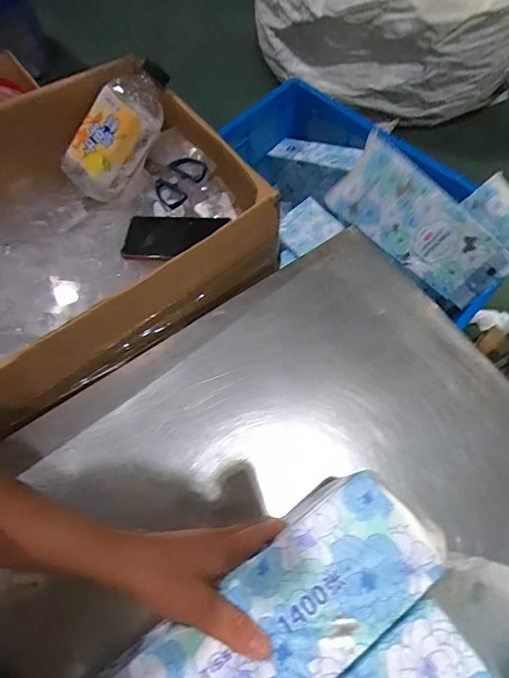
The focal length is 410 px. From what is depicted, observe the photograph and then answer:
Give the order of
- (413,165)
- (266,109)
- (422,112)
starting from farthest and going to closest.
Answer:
(422,112)
(266,109)
(413,165)

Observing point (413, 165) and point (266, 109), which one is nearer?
point (413, 165)

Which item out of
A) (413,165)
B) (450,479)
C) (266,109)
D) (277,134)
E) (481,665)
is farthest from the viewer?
(277,134)

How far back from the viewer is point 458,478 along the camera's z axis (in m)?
0.45

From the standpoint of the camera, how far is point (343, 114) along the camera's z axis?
4.233 feet

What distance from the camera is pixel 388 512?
306 mm

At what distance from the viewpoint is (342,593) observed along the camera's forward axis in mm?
289

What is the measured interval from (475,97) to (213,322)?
159.9cm

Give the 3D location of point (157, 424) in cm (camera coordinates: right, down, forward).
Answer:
(-11.6, 10.2, 48.9)

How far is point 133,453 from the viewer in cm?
47.5

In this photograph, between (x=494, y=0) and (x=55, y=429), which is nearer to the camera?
(x=55, y=429)

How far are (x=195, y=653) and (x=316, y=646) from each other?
0.08m

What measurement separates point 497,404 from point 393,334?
14.5 centimetres

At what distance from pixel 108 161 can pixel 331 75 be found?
1.33 m

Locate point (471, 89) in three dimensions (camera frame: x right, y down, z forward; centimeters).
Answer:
(78.7, -90.6, 148.9)

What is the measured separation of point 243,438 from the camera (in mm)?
483

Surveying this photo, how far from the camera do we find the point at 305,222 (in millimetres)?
1214

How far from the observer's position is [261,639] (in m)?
0.28

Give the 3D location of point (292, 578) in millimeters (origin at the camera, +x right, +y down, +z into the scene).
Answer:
(27, 171, 293)

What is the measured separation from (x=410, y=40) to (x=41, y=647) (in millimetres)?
1769

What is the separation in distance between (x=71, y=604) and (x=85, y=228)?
1.728 feet

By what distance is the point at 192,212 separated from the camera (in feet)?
2.10

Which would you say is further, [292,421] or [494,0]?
[494,0]
